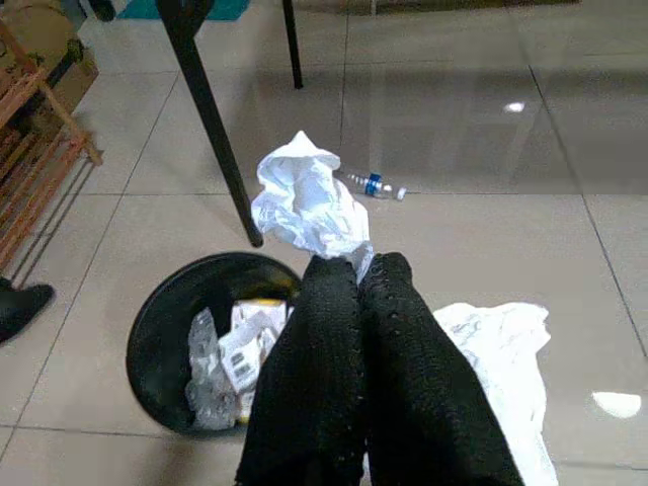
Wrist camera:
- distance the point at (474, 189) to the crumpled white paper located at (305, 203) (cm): 91.2
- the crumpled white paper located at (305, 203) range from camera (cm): 8.7
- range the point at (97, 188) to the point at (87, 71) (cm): 49.4
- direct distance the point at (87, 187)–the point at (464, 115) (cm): 98.0
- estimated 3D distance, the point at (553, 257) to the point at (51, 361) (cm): 100.2
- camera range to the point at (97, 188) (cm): 103.6
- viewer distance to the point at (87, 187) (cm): 104.1
